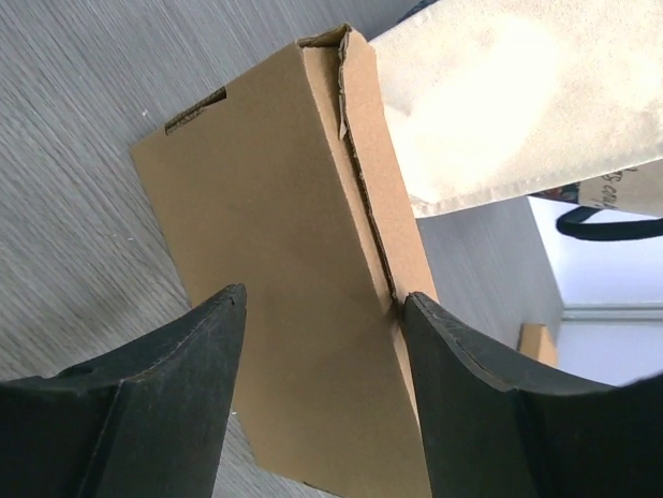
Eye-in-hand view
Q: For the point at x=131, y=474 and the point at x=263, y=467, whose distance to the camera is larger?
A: The point at x=263, y=467.
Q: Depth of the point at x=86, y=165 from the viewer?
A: ~20.0 cm.
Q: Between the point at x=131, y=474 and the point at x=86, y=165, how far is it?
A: ~17.4 cm.
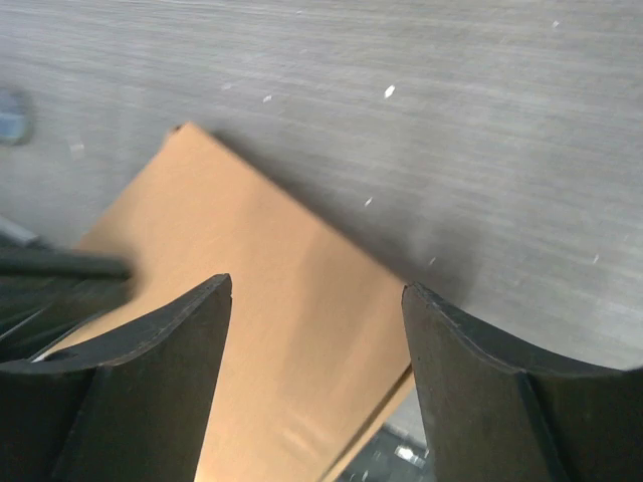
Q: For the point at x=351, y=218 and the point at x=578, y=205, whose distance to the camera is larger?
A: The point at x=351, y=218.
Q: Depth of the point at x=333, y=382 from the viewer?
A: ~19.0 cm.
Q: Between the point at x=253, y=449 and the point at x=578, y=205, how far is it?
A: ~19.4 cm.
